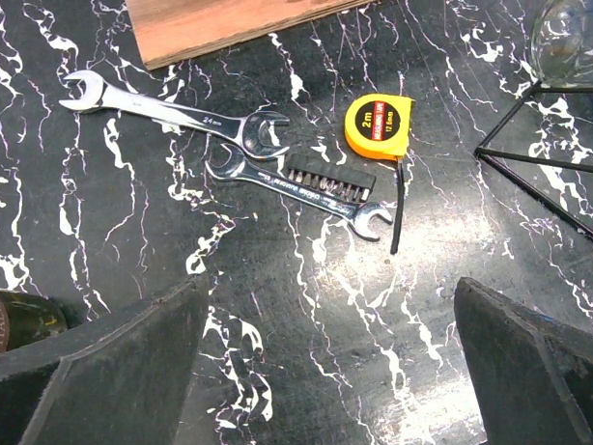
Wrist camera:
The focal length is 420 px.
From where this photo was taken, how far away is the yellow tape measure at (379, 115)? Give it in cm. approximately 36.5 cm
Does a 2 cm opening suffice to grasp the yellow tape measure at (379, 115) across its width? no
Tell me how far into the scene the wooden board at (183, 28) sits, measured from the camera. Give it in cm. approximately 40.1 cm
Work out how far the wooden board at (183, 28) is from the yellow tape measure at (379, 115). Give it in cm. approximately 21.2 cm
